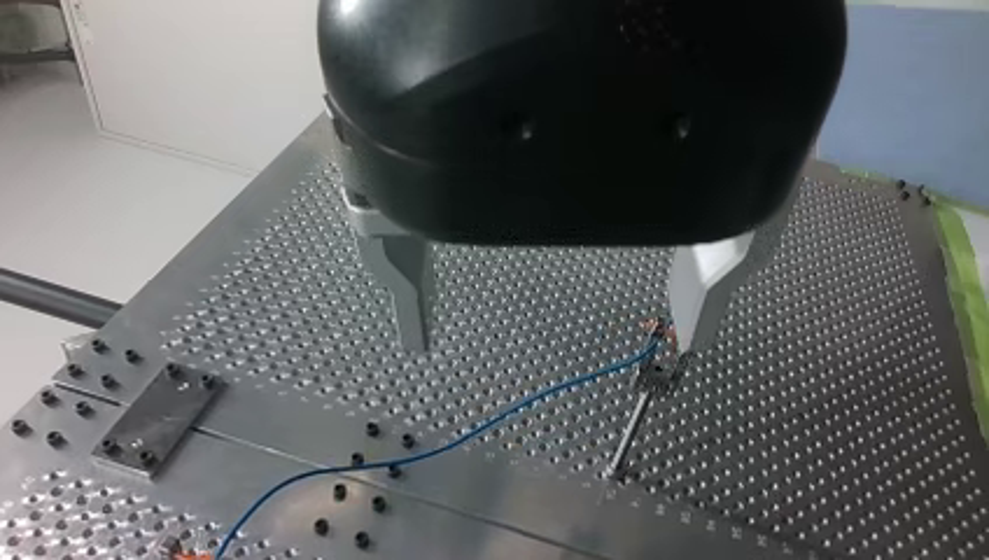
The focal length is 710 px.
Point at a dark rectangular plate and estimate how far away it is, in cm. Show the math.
Position in the image: (157, 414)
Edge pixels: (120, 468), (198, 372)
Span in the image = sqrt((198 - 120)^2 + (468 - 372)^2) = 124 px
True span: about 9.5 cm
Distance from the camera = focal length * true span / span in the image = 710 * 9.5 / 124 = 54.4 cm
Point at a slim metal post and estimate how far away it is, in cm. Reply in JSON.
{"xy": [635, 421], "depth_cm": 52.3}
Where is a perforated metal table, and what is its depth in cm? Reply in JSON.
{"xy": [819, 386], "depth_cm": 68.6}
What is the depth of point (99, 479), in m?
0.510
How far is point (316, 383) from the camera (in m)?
0.601
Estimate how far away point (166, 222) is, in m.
1.804
